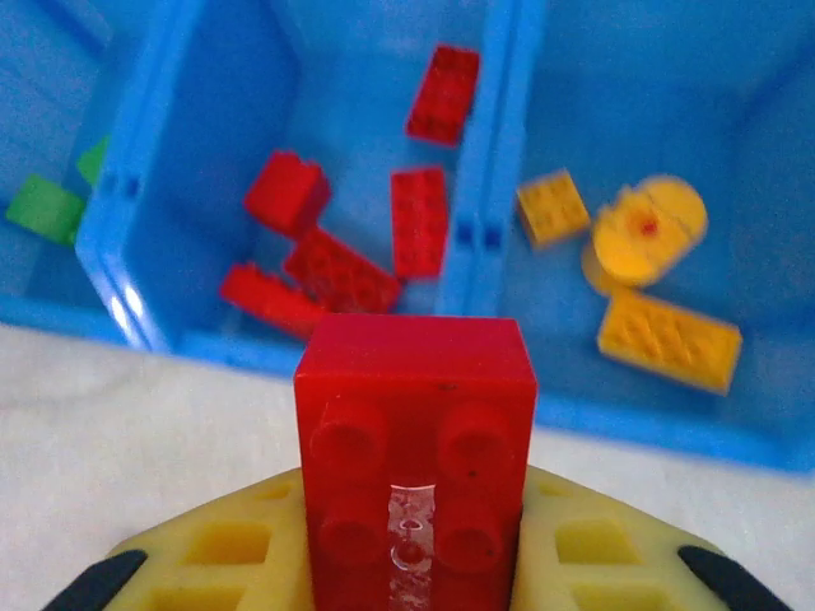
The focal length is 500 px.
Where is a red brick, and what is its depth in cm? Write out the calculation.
Pixel: (413, 419)
Edges: (302, 462), (526, 462)
Size in the image = 526 - 302 = 224 px
Physical size ≈ 3.0 cm
Depth = focal length × physical size / size in the image = 500 × 3.0 / 224 = 6.7 cm
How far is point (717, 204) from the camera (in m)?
0.288
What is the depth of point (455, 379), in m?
0.062
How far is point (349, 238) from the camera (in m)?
0.310
